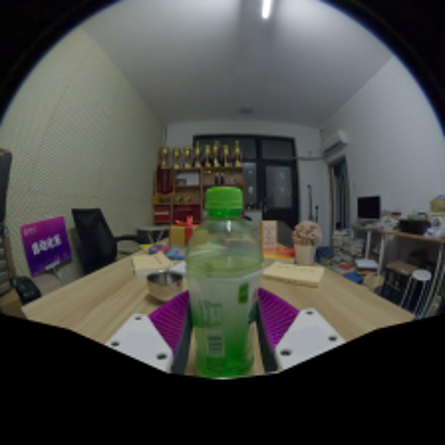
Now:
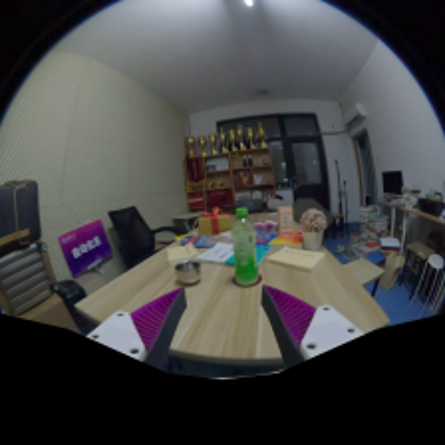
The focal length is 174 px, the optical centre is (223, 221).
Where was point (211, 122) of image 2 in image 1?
[188, 135]
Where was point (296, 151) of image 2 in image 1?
[269, 174]
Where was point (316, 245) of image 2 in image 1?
[310, 260]
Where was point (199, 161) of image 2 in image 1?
[170, 174]
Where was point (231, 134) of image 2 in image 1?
[207, 149]
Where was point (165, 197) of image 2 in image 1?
[132, 206]
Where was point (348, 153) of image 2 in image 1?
[322, 180]
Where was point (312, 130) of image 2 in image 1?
[289, 154]
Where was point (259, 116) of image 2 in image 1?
[237, 135]
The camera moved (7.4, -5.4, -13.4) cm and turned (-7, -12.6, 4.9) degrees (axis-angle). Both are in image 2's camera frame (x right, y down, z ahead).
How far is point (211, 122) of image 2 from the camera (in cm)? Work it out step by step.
Same point in image 1: (188, 135)
Lens distortion: too large to triangulate
Depth ≈ 346.3 cm
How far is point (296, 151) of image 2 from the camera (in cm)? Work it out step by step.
Same point in image 1: (269, 174)
Lens distortion: too large to triangulate
Depth ≈ 325.0 cm
